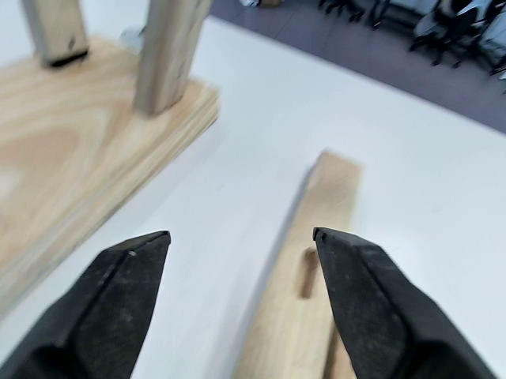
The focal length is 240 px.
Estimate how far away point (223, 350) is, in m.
0.133
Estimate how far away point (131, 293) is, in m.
0.069
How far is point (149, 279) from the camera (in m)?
0.080
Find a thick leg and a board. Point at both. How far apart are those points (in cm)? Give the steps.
Thick leg: pixel (175, 20), depth ~ 14.7 cm
Board: pixel (77, 151), depth ~ 16.0 cm
Difference in the image plane ~ 10.4 cm
Depth difference = 16.0 - 14.7 = 1.3 cm
Distance = sqrt(difference in the image plane**2 + depth difference**2) = sqrt(10.4**2 + 1.3**2) = 10.5 cm
